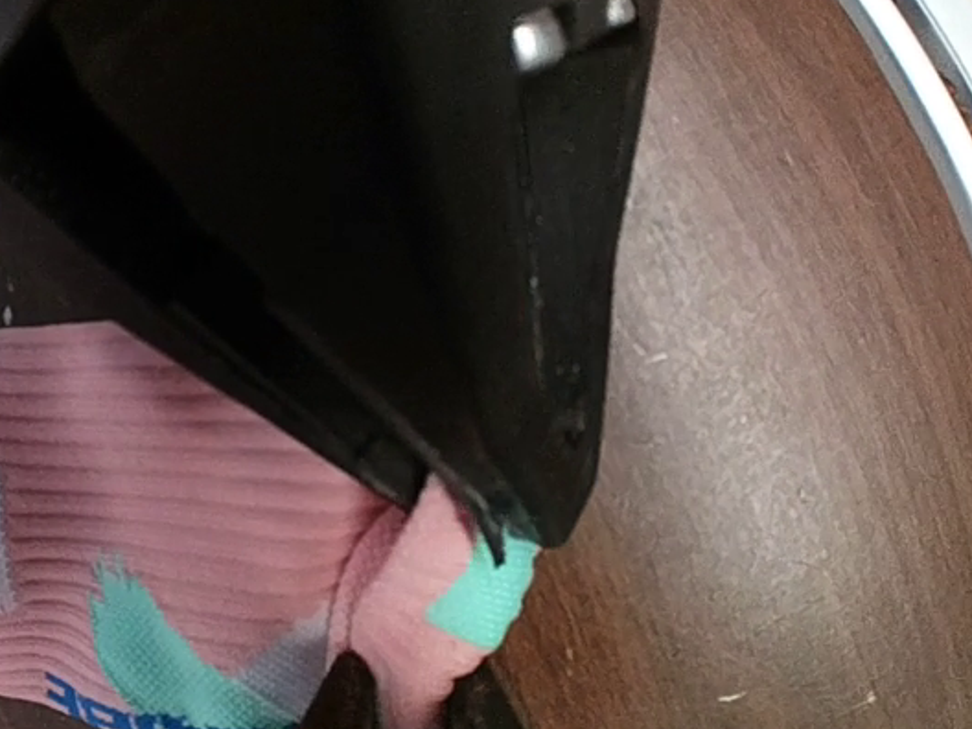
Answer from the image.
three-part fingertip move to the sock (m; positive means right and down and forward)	(-0.070, -0.014, 0.019)
